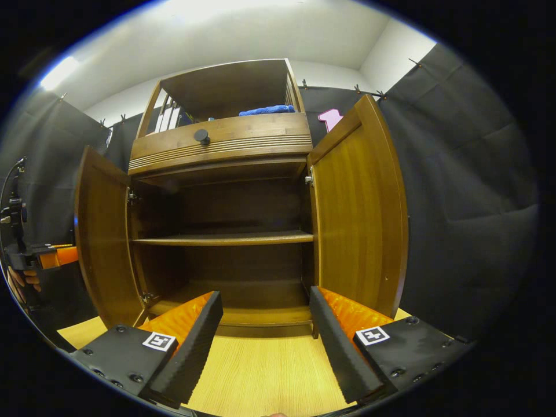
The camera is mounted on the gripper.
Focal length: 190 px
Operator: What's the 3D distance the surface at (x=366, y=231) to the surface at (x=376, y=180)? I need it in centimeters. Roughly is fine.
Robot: 8 cm
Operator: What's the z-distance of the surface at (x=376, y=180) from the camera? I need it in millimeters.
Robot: 213 mm
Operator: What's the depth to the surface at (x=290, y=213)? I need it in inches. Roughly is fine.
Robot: 32 in
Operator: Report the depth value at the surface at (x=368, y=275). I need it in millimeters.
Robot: 230 mm
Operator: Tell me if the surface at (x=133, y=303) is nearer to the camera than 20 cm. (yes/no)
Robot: No
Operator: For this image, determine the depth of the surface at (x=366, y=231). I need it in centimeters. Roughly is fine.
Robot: 24 cm
